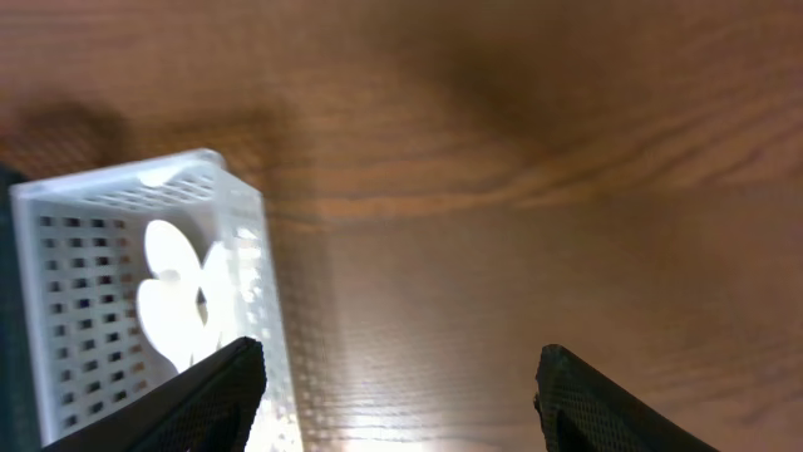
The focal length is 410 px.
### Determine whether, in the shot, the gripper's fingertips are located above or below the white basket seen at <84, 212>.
below

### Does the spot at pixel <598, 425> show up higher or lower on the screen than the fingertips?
lower

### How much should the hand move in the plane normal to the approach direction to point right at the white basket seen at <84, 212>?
left: 21.6 cm; down: 3.7 cm

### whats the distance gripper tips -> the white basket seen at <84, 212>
28.5 cm

